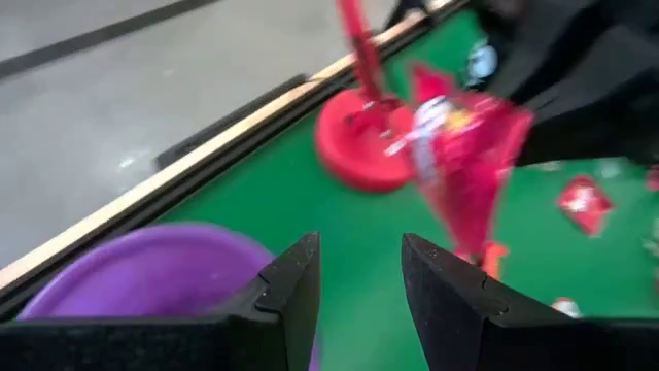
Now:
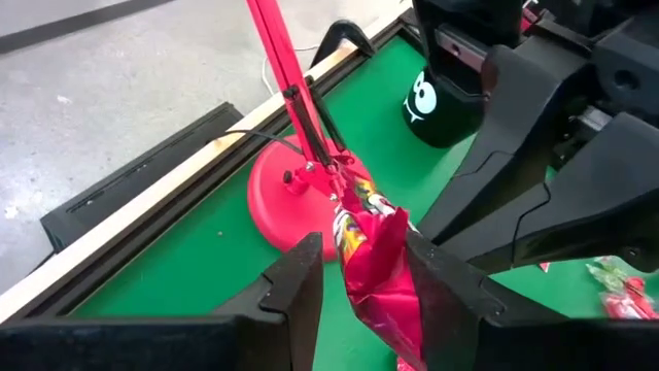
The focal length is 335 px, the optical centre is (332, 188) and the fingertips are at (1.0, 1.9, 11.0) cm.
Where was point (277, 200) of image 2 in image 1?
[339, 136]
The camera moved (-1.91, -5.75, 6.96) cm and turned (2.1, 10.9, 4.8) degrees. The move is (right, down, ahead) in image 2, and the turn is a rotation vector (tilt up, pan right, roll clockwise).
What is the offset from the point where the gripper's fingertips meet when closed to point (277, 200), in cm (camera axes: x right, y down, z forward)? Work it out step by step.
Same point in image 1: (339, 136)
Lens distortion: small
Corrected for the turn = (339, 136) rotated by (-2.1, -10.9, -4.8) degrees = (271, 150)
Shift in y = 150 − 200 = -50 px
Pixels from centre = 150 − 188 = -38 px
Depth = (focal length × move down − pixels from centre × move ahead) / shift = (335 × (-5.75) − (-38) × 6.96) / (-50) = (-1926.25 − (-264.48)) / (-50) = -1661.77 / (-50) = 33.2 cm
Right of the camera = (x − centre x) × depth / focal length = (277 − 332) × 33.2 / 335 = -5.5 cm
Down from the camera = (y − centre y) × depth / focal length = (200 − 188) × 33.2 / 335 = 1.2 cm
From the fingertips = (right, down, depth) − fingertips = (-5.5, 1.2, 33.2) − (1.0, 1.9, 11.0) = (-6.5, -0.7, 22.2) cm
Between the fingers? no
